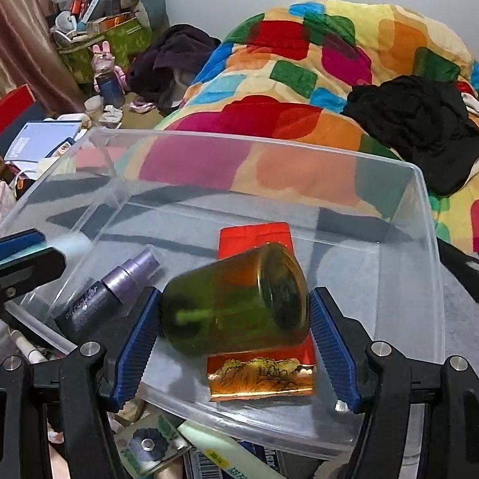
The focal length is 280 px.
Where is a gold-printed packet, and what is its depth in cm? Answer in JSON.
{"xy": [261, 377], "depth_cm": 12.3}
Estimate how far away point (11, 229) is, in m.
0.154
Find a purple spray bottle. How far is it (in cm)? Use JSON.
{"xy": [110, 293], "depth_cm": 17.4}
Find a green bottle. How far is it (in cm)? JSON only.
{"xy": [239, 299], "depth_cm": 9.5}
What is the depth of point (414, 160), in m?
0.408
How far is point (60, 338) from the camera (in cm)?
9.7
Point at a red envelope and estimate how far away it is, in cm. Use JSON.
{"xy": [255, 235], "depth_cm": 21.1}
